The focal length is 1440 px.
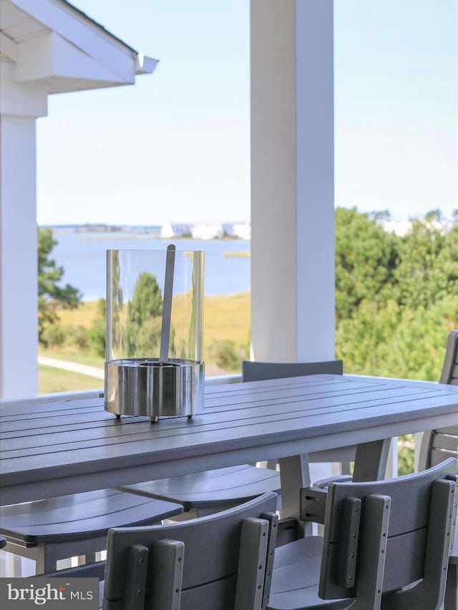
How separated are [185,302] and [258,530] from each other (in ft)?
4.66

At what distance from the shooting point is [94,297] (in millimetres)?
28724

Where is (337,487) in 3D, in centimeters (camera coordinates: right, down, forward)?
(20, 33, 263)

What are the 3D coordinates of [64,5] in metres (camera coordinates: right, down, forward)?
(-0.86, -1.57, 7.54)

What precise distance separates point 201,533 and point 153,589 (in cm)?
12

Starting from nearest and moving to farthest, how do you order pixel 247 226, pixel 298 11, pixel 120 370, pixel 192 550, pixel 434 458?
pixel 192 550 → pixel 120 370 → pixel 434 458 → pixel 298 11 → pixel 247 226

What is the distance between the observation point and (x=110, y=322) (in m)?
3.69

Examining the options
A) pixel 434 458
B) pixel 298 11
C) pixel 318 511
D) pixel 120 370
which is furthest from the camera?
pixel 298 11

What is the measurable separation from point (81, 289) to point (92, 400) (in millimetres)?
24346

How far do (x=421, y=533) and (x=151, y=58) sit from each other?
5.93 metres

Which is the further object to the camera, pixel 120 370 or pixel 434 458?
pixel 434 458

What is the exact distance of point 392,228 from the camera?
69.0 ft

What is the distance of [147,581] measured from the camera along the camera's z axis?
87.0 inches

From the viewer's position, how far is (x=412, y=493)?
2.85m

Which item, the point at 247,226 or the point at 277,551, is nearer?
the point at 277,551

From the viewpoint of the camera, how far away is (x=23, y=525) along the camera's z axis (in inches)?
154

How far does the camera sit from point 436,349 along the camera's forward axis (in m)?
19.1

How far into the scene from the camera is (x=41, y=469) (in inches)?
106

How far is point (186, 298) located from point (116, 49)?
15.4ft

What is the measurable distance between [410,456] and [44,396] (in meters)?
14.0

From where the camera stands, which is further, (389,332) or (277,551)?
(389,332)

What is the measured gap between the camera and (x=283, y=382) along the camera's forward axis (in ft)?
16.6

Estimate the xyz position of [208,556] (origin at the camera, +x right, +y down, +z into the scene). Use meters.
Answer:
(-0.03, 0.40, 2.32)
